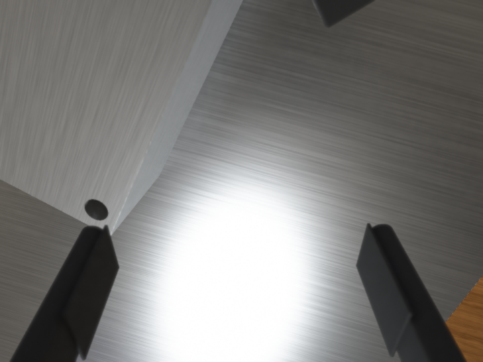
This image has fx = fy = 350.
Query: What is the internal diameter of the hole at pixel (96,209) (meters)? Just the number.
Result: 0.014
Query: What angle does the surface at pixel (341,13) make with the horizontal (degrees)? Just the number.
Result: 0
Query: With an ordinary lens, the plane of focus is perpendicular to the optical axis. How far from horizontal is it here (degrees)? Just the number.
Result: 30
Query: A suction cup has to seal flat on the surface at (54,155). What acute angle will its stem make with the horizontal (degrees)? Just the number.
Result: 90
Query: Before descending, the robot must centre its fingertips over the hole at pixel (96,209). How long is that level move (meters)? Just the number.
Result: 0.096
